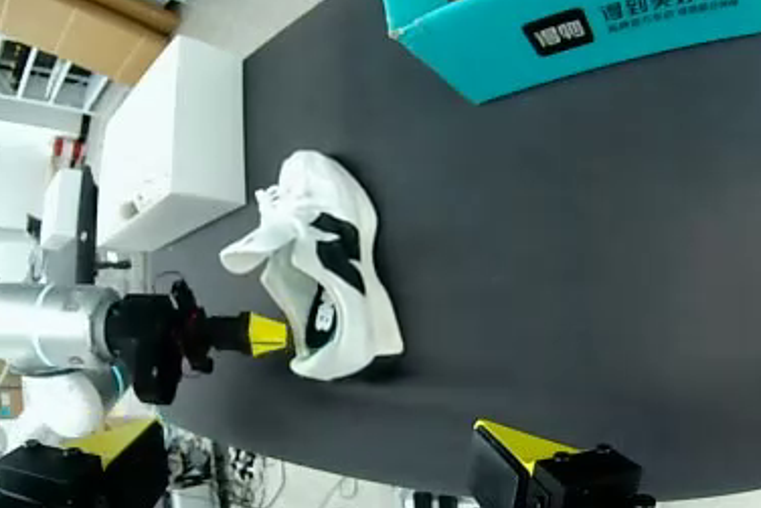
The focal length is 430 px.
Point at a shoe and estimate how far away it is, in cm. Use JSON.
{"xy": [310, 243], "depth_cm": 43.8}
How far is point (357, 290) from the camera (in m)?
0.45
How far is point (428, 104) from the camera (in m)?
0.46
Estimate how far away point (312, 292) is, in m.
0.49
